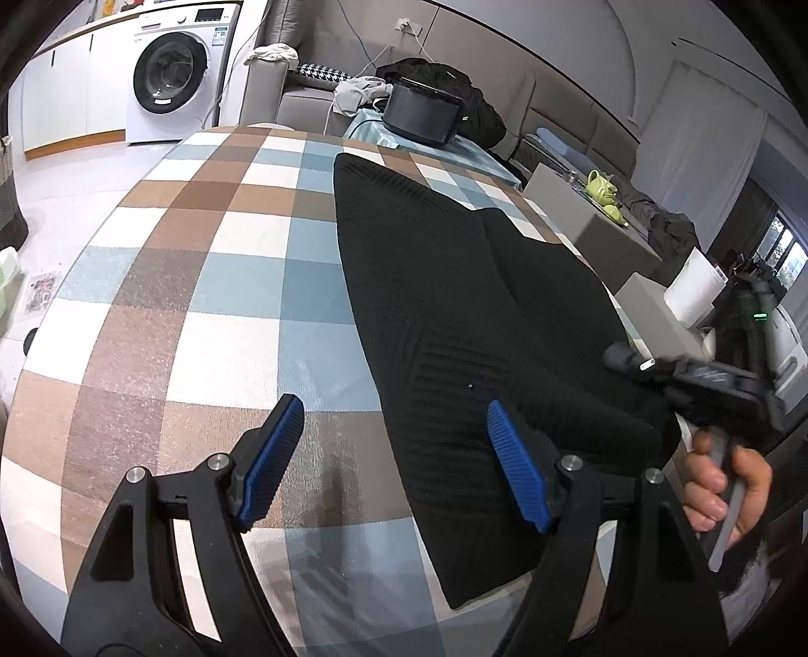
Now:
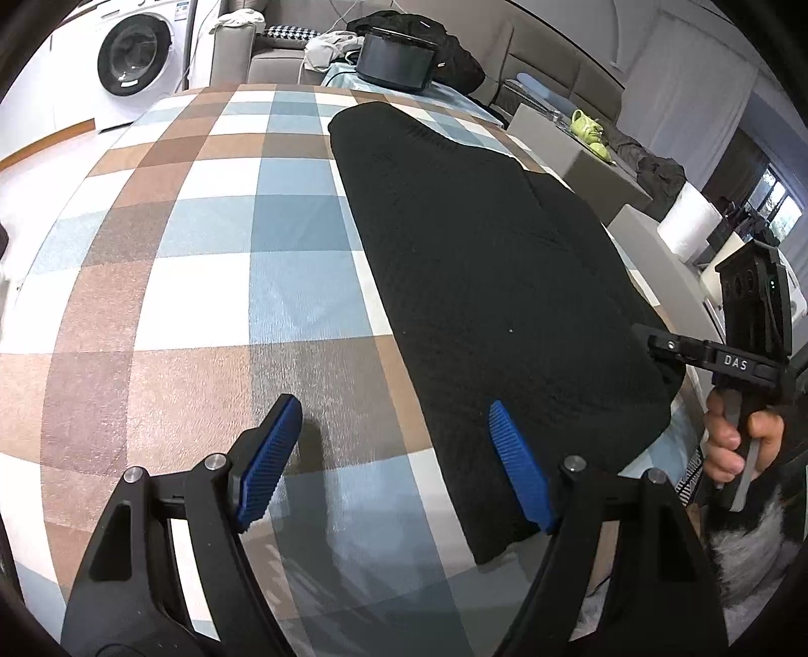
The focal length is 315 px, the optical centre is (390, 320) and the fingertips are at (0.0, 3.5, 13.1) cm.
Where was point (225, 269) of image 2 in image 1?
[255, 333]
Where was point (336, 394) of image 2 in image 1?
[353, 462]
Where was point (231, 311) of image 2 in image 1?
[260, 376]
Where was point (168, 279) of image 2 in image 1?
[200, 335]
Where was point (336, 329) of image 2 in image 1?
[357, 403]
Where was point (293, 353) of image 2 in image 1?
[316, 422]
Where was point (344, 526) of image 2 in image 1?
[353, 574]
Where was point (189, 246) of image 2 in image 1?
[220, 304]
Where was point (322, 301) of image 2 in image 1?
[346, 376]
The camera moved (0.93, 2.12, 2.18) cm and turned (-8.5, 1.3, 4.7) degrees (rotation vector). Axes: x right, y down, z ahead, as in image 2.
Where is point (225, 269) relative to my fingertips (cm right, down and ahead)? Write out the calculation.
Match in image 1: (255, 333)
Lens distortion: too large to triangulate
Depth by eye ≈ 19.4 cm
Right of the camera ≈ -11.4 cm
Down from the camera ≈ -3.5 cm
From the fingertips = (right, down, depth) - fingertips = (-11.4, -3.5, 19.4) - (0.0, 3.5, 13.1) = (-11.4, -7.0, 6.3) cm
Between the fingers? no
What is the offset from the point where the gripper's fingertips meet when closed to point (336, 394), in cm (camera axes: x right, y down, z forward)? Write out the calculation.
Match in image 1: (353, 462)
Lens distortion: small
Without the rotation = (353, 462) rotated by (8.5, -1.3, -4.7) degrees = (357, 412)
Parallax in x = 357 - 336 = 21 px
Pixels from centre = 357 - 390 = -33 px
Depth = (focal length · move right - pixels from centre · move ahead) / parallax = (315 · 0.93 - (-33) · 2.18) / 21 = (292.95 - (-71.94)) / 21 = 364.89 / 21 = 17.4 cm
Right of the camera ≈ -3.1 cm
Down from the camera ≈ 4.3 cm
From the fingertips = (right, down, depth) - fingertips = (-3.1, 4.3, 17.4) - (0.0, 3.5, 13.1) = (-3.1, 0.8, 4.3) cm
Between the fingers? no
